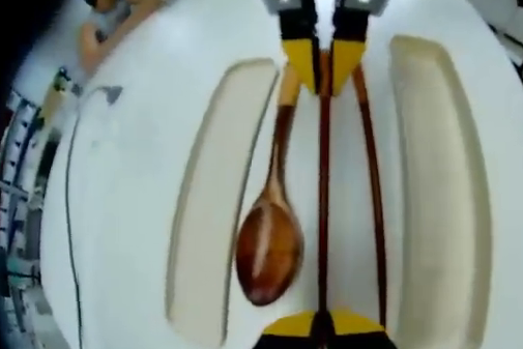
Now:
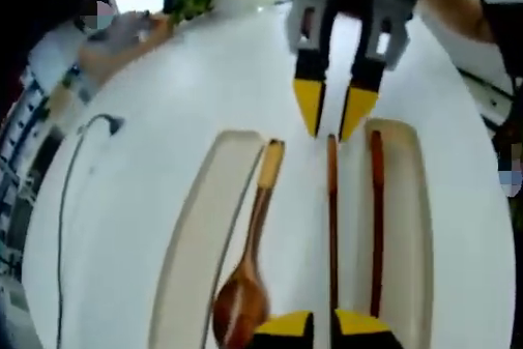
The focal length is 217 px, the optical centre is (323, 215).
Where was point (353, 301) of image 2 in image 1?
[401, 223]
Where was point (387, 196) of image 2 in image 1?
[423, 107]
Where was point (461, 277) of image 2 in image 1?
[509, 197]
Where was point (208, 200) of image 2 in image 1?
[221, 132]
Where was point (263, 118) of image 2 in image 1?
[273, 47]
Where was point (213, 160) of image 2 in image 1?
[223, 93]
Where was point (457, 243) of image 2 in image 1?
[501, 161]
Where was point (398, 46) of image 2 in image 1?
moved
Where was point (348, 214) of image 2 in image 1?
[384, 126]
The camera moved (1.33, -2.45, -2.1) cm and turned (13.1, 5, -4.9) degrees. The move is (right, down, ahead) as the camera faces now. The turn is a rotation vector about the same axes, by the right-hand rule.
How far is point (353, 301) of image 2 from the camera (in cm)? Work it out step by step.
In image 1: (401, 223)
Lens distortion: too large to triangulate
Depth ≈ 14.2 cm
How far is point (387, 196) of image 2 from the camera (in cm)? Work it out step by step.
In image 1: (423, 107)
Lens distortion: too large to triangulate
Depth ≈ 17.4 cm
